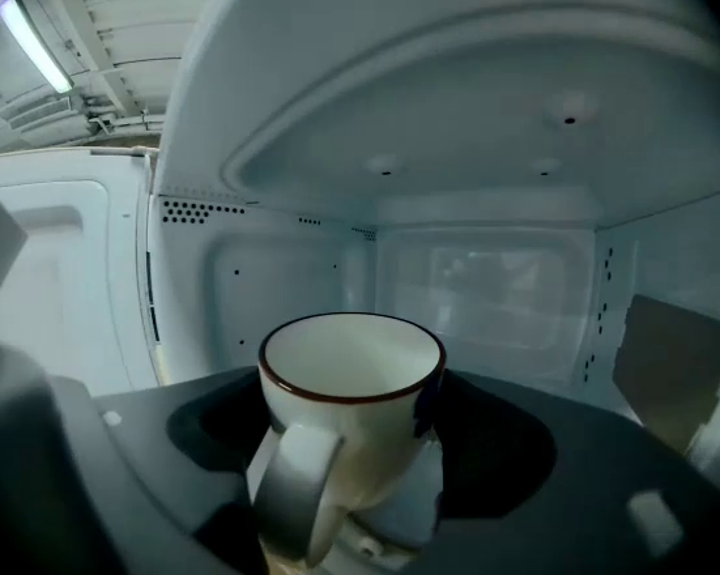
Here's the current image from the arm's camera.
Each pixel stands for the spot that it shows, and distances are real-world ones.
Determine the distance from pixel (520, 333) to pixel (339, 277). A rough figure will do.

My estimate is 23 cm.

Please give distance of pixel (226, 345) from pixel (450, 282). A rough figure will do.

approx 25 cm

Looking at this photo, what's the depth of pixel (520, 333)? A rough figure will do.

About 19 cm from the camera.

Which one is less deep in the scene, pixel (171, 314) or pixel (339, 277)?

Pixel (171, 314) is nearer.

From this vantage point, how far off is pixel (226, 345)? A rough figure will do.

It's about 14 cm away.

